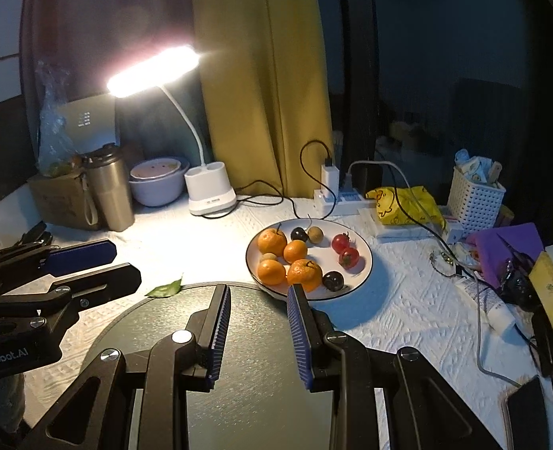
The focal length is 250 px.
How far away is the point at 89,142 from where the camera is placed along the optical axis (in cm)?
44.8

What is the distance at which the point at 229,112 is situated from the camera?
0.447 metres

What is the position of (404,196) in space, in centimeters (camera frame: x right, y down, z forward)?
(22.9, -5.1, 39.1)

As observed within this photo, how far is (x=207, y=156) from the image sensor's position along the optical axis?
0.515 m

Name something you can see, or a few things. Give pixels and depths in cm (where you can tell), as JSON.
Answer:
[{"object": "yellow bag", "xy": [404, 205], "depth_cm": 37.6}, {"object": "white basket", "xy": [476, 201]}, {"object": "green leaf", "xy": [164, 289], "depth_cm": 30.9}, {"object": "lit desk lamp", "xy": [210, 195], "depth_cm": 51.3}, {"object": "white plate", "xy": [365, 251], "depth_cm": 34.4}]

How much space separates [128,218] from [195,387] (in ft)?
1.536

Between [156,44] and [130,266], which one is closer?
[130,266]

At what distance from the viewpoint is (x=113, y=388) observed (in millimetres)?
47

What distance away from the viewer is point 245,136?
472mm

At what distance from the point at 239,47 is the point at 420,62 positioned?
0.407 m

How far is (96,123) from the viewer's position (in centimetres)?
44.7

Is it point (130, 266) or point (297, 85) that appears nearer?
point (130, 266)

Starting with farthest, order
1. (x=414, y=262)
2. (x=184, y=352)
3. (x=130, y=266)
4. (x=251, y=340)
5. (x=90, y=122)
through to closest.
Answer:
(x=90, y=122) → (x=414, y=262) → (x=251, y=340) → (x=130, y=266) → (x=184, y=352)

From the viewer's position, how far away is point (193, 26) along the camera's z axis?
1.179 ft

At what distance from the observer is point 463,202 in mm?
360

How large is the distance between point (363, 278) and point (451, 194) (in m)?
0.320

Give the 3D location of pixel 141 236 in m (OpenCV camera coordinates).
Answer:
(-0.255, 0.022, 0.416)

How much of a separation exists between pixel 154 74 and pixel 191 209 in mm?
278
